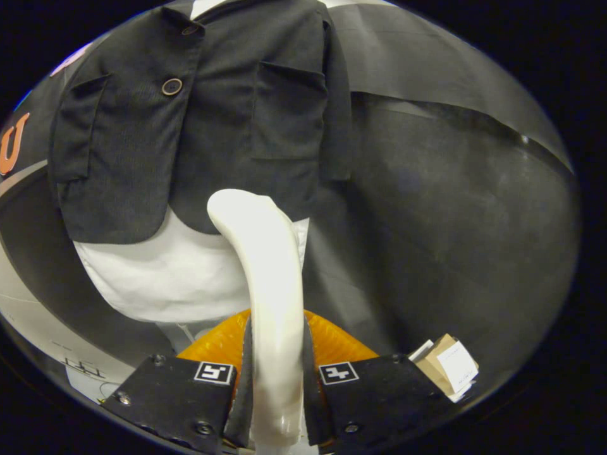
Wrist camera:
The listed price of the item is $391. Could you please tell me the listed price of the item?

The listed price is $391.

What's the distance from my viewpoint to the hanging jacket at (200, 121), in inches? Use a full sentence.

The distance from the camera to the hanging jacket at (200, 121) is 5.8 inches.

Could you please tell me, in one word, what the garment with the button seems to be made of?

Fabric

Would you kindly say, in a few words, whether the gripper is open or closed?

Closed around a white object.

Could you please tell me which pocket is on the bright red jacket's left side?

The jacket is black, not red.

